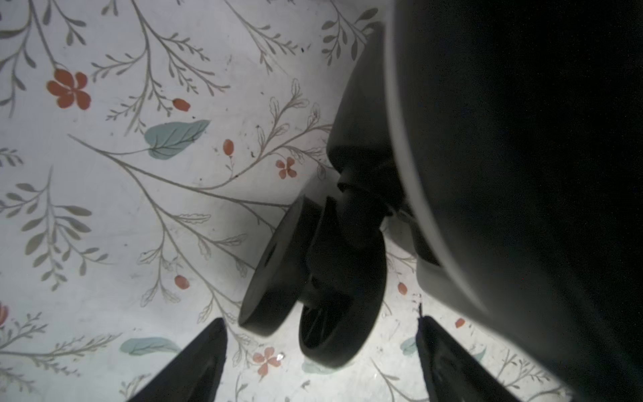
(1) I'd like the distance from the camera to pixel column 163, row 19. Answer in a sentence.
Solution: From the look of it, pixel column 163, row 19 is 0.118m from the camera.
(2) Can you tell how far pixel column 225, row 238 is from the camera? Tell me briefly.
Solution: Pixel column 225, row 238 appears at a camera distance of 0.124m.
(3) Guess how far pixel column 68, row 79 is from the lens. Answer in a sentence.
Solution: The z-distance from the camera to pixel column 68, row 79 is 0.110m.
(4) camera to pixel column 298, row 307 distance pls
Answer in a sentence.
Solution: Along the camera's viewing axis, pixel column 298, row 307 is 0.132m out.
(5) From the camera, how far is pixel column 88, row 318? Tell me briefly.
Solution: From the lens, pixel column 88, row 318 is about 0.112m away.
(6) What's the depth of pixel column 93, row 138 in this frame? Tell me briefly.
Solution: Pixel column 93, row 138 sits 0.112m from the camera.
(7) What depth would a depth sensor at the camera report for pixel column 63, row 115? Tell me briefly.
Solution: The depth of pixel column 63, row 115 is 0.110m.
